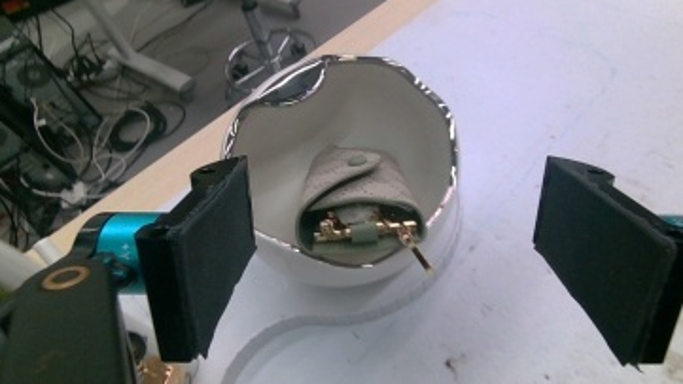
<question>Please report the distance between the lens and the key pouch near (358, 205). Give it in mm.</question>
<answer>About 194 millimetres</answer>
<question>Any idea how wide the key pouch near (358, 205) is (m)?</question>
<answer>About 0.054 metres</answer>
